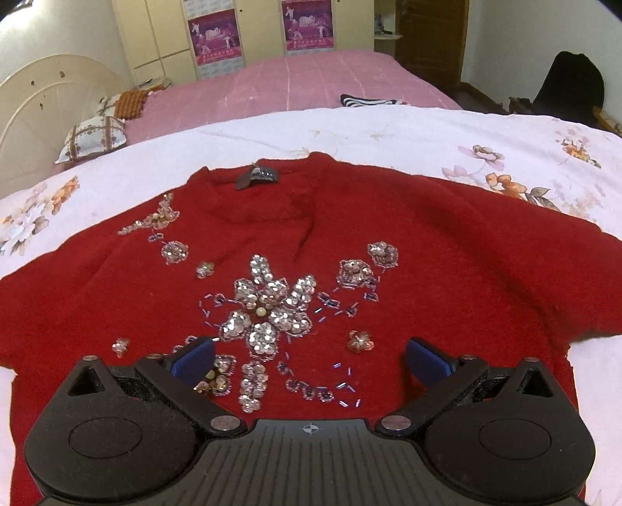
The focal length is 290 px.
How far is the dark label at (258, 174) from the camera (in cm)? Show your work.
True size: about 3.9 cm
Opposite edges: (236, 179), (276, 171)
Size in the image = sqrt((276 - 236)^2 + (179 - 171)^2) = 41 px
Depth = focal length * true size / size in the image = 290 * 3.9 / 41 = 27.6 cm
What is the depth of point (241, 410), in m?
0.140
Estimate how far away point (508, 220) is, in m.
0.209
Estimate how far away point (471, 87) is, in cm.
242.2
